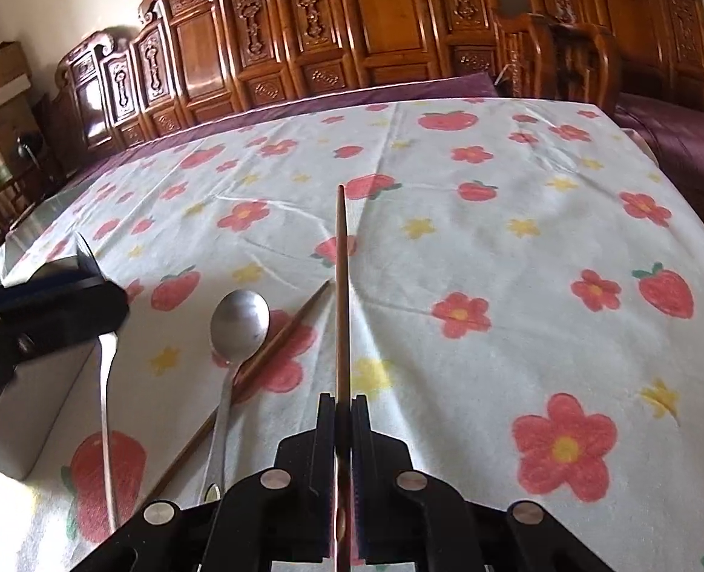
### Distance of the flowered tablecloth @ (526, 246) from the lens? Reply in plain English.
The range from the camera to the flowered tablecloth @ (526, 246) is 0.244m.

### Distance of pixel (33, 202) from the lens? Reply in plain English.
The range from the camera to pixel (33, 202) is 1.308m.

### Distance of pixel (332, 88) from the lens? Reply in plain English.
The range from the camera to pixel (332, 88) is 1.118m.

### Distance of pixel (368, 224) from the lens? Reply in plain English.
The range from the camera to pixel (368, 224) is 0.298m.

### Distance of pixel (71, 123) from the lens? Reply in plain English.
The range from the camera to pixel (71, 123) is 1.398m.

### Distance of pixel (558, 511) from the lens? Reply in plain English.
The range from the camera to pixel (558, 511) is 0.121m.

